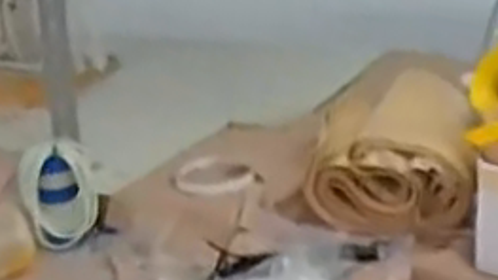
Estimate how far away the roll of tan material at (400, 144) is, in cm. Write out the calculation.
Edges: (390, 52), (390, 236)
Physical size: about 17.6 cm
Size in pixels = 236 - 52 = 184 px
Focal length: about 1170 px
Depth = focal length * physical size / size in pixels = 1170 * 17.6 / 184 = 111.9 cm
